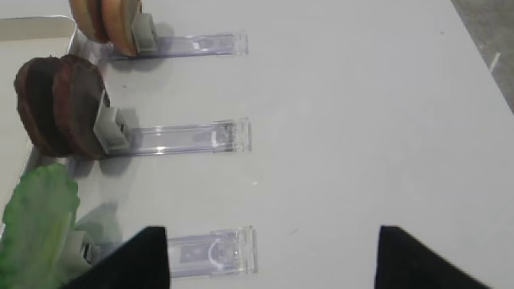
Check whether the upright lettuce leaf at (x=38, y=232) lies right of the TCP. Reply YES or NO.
NO
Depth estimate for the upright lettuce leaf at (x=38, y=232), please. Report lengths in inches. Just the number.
10.5
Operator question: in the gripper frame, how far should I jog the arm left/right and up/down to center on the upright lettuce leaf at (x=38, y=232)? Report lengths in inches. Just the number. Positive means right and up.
(-5.8, -2.7)
